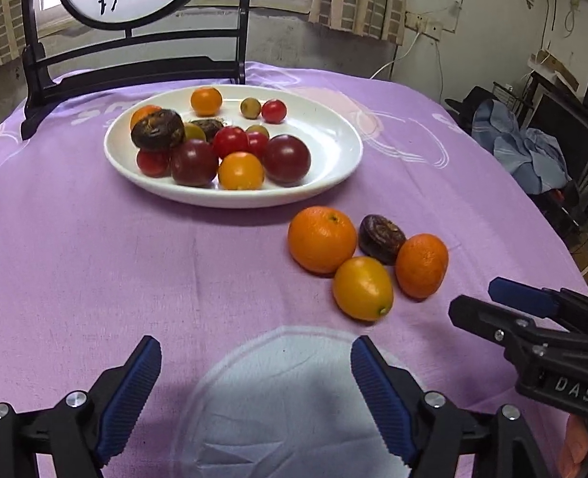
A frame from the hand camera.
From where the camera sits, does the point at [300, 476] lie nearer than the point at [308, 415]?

yes

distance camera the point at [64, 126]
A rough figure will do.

30 centimeters

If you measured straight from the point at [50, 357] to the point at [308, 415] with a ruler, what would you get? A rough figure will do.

15 centimeters

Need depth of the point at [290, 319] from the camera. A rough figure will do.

17 centimeters

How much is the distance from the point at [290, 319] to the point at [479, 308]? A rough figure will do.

11 centimeters

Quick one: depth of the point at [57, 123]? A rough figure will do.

31 centimeters

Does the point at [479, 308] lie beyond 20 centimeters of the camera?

no

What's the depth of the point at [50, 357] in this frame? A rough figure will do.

12 centimeters

